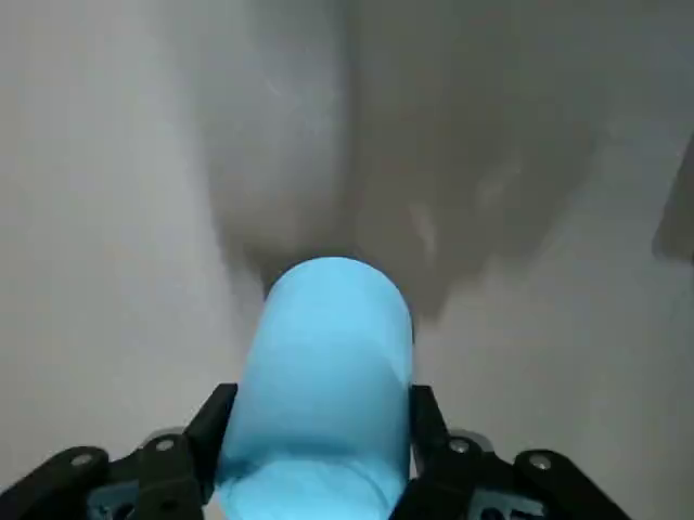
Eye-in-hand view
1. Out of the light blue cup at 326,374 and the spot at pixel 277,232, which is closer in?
The light blue cup at 326,374
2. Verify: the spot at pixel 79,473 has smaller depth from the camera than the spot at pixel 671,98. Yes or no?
Yes
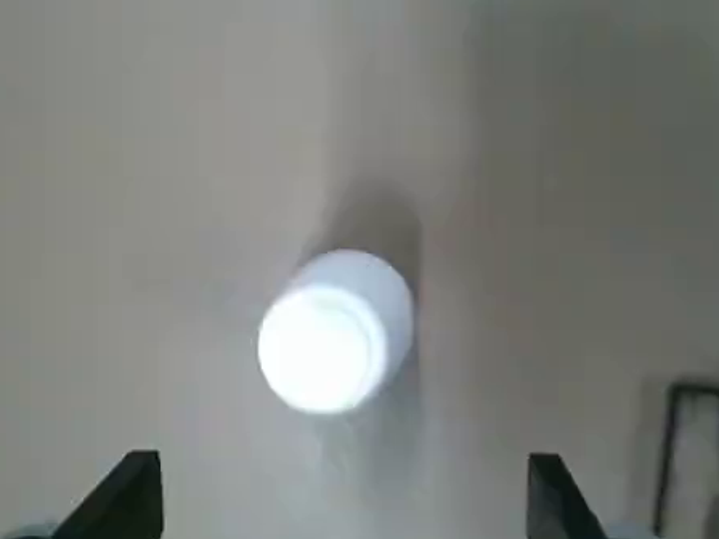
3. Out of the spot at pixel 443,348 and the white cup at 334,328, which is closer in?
The white cup at 334,328
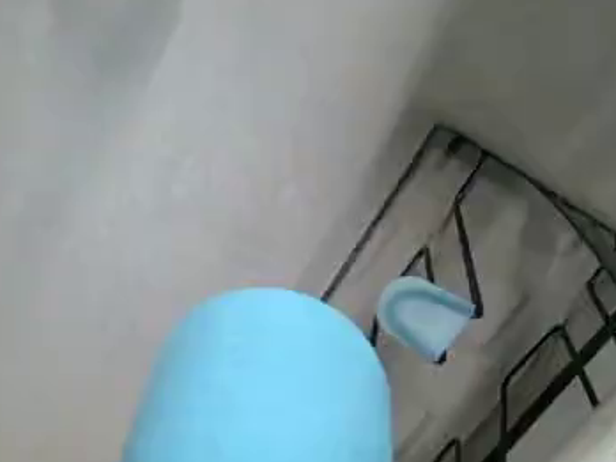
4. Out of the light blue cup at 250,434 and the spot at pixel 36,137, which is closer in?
The light blue cup at 250,434
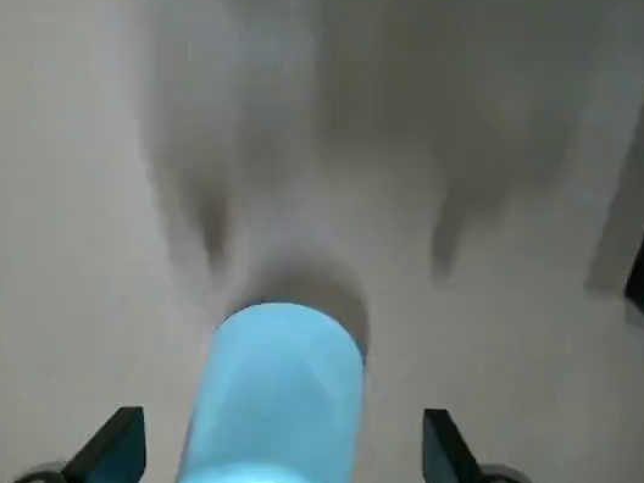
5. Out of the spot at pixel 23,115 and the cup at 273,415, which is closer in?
The cup at 273,415
